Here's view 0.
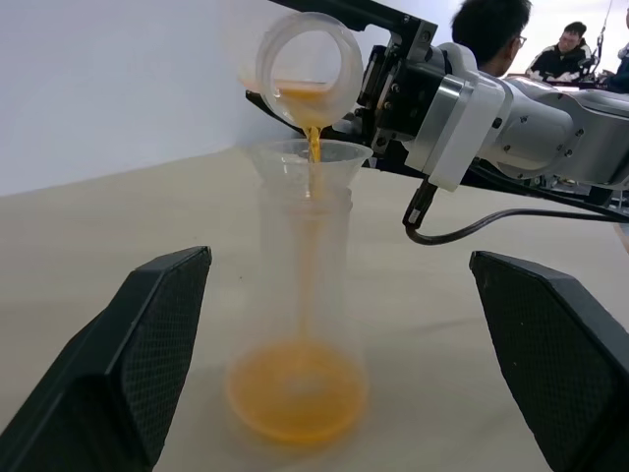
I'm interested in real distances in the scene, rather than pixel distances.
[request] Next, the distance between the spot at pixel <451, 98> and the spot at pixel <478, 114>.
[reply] 0.016 metres
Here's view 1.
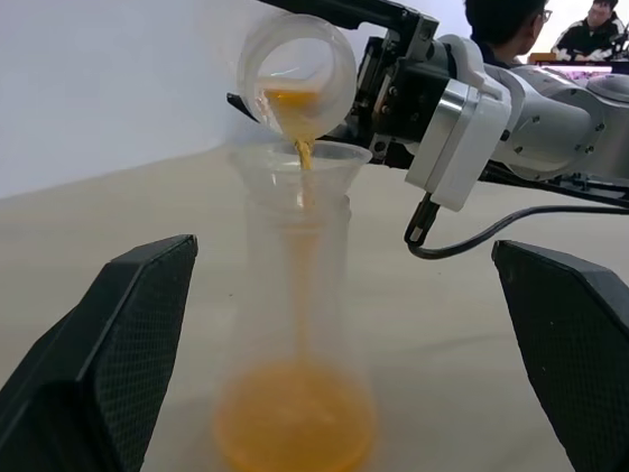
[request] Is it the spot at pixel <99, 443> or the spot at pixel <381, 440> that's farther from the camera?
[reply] the spot at pixel <381, 440>
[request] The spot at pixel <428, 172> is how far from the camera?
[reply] 0.186 metres
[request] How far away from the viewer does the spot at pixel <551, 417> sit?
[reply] 0.079 metres
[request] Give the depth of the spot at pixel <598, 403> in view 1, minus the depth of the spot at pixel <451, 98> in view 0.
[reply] -0.116 metres
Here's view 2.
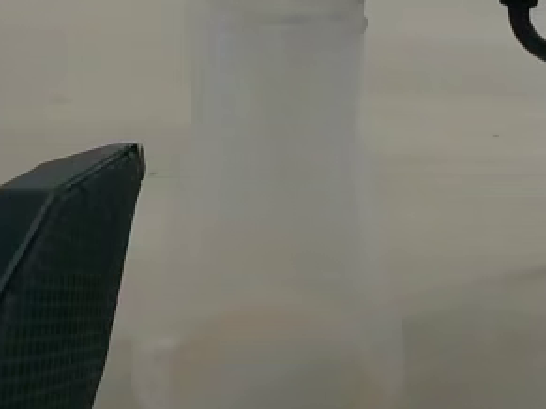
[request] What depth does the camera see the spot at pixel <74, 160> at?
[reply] 0.094 metres
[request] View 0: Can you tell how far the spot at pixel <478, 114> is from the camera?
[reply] 0.184 metres
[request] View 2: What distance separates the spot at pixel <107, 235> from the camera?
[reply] 0.089 metres
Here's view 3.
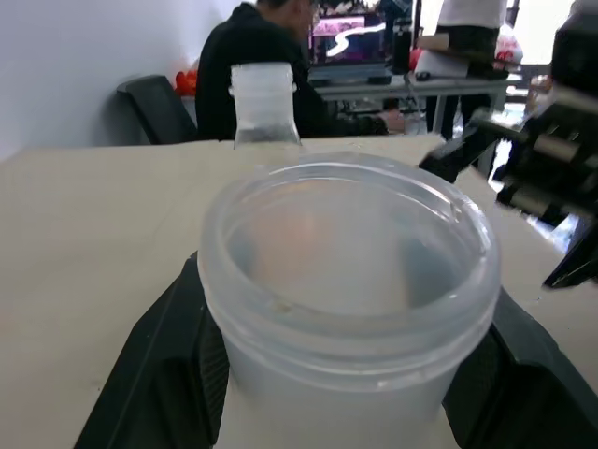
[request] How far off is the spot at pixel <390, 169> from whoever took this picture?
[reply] 0.080 metres
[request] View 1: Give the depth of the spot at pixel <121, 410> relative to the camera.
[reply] 0.065 metres
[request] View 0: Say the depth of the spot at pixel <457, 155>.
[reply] 0.191 metres
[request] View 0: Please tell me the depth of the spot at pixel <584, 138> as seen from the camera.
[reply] 0.224 metres
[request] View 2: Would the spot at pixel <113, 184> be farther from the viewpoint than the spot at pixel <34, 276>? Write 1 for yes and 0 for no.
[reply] 1
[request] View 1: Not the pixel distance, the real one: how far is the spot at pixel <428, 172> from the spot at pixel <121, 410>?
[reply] 0.153 metres
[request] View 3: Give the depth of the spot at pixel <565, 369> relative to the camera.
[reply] 0.062 metres
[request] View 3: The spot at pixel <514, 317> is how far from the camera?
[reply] 0.066 metres
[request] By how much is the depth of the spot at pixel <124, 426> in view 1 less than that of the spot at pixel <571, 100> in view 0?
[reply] 0.155 metres
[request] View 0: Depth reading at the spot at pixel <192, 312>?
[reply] 0.085 metres
